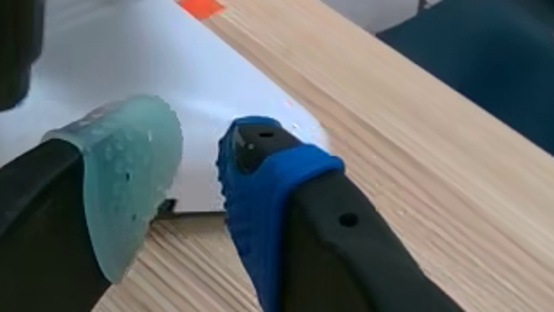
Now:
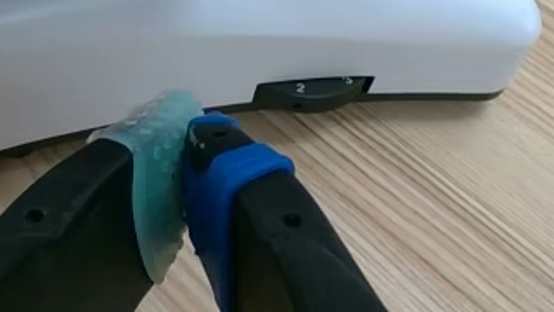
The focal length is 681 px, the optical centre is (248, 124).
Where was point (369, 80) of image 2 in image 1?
[172, 202]
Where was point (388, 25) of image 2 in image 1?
[183, 156]
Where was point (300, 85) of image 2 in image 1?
hidden
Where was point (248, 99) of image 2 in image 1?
hidden
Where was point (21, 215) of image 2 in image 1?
on the gripper
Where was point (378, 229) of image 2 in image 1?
out of view
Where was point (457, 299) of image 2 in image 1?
out of view
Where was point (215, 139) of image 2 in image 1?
on the gripper
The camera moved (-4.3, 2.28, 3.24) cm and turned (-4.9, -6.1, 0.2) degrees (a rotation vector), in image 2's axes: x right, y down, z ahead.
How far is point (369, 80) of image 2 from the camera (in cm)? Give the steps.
Match in image 1: (172, 202)
Lens distortion: small
Without the rotation = (172, 202) rotated by (4.9, 6.1, -0.2) degrees = (245, 143)
Shift in x = 245 − 369 = -124 px
Pixels from centre = 245 − 248 = -3 px
Depth = (focal length × move right − pixels from centre × move ahead) ÷ shift = (681 × (-4.3) − (-3) × 3.24) ÷ (-124) = (-2928.3 − (-9.72)) ÷ (-124) = -2918.58 ÷ (-124) = 23.5 cm
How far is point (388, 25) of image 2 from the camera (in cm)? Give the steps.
Match in image 1: (183, 156)
Lens distortion: small
Without the rotation = (183, 156) rotated by (4.9, 6.1, -0.2) degrees = (256, 98)
Shift in x = 256 − 388 = -132 px
Pixels from centre = 256 − 248 = 8 px
Depth = (focal length × move right − pixels from centre × move ahead) ÷ shift = (681 × (-4.3) − 8 × 3.24) ÷ (-132) = (-2928.3 − 25.92) ÷ (-132) = -2954.22 ÷ (-132) = 22.4 cm
